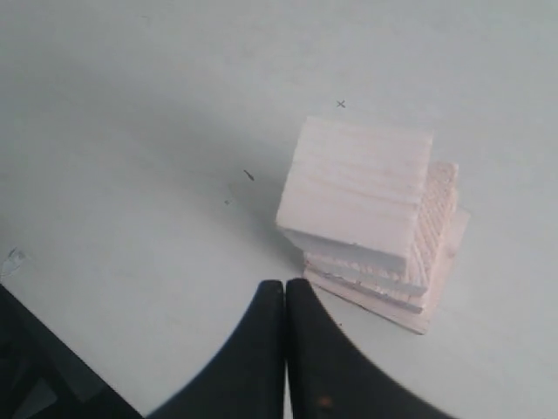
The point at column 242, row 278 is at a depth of 14.4 inches.
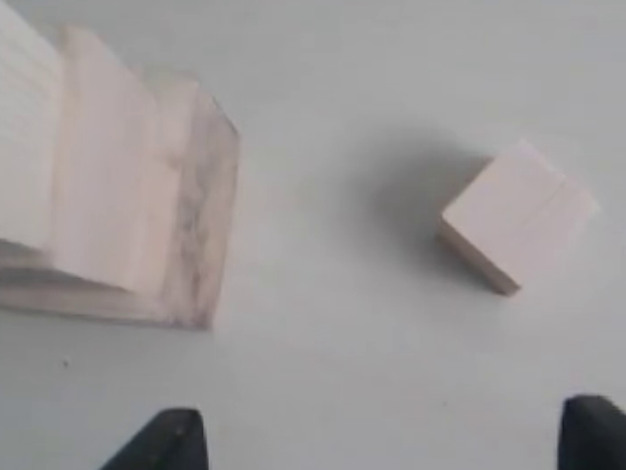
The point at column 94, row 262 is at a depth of 8.9 inches.
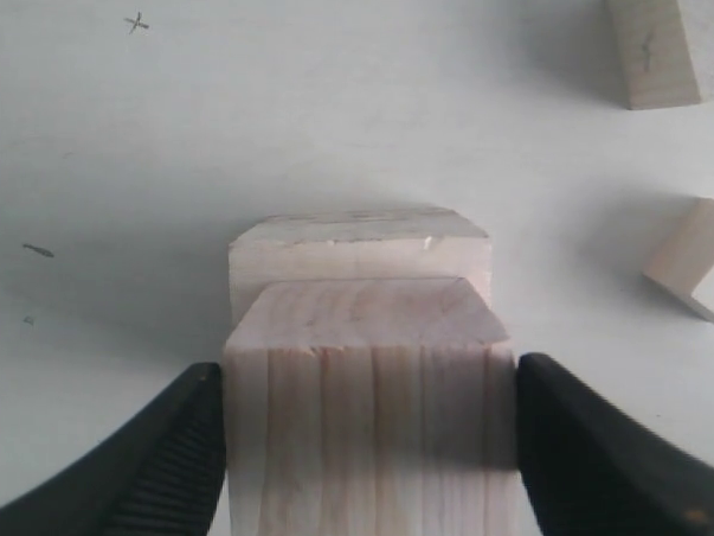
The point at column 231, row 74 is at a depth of 9.4 inches.
